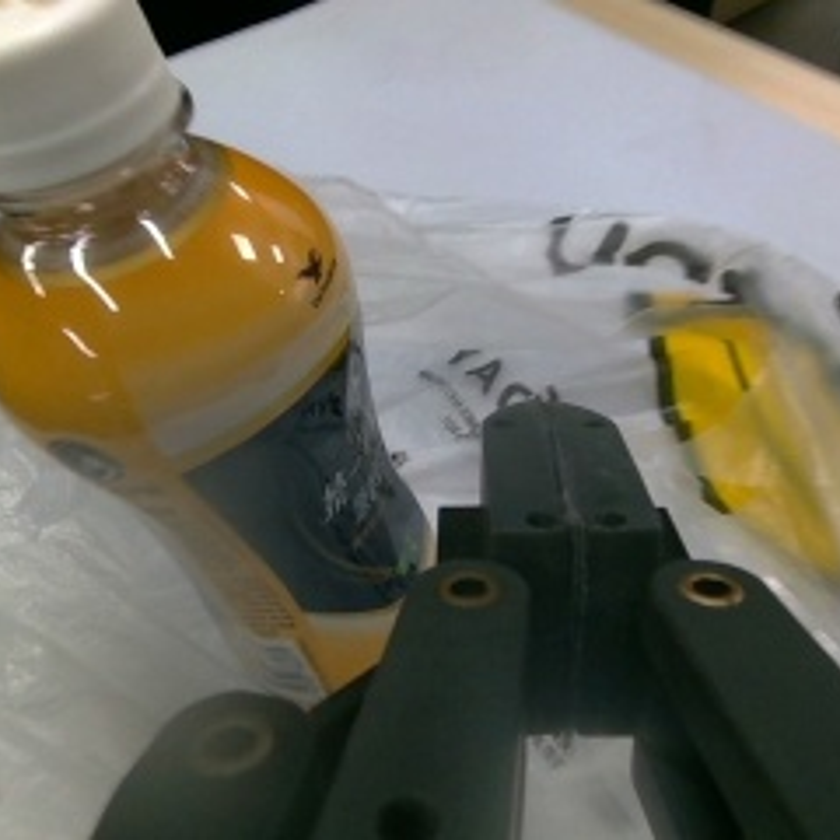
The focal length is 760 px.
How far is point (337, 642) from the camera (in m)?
0.174
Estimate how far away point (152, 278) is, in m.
0.103
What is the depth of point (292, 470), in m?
0.130
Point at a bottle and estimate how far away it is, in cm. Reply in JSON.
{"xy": [138, 218], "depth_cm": 10.2}
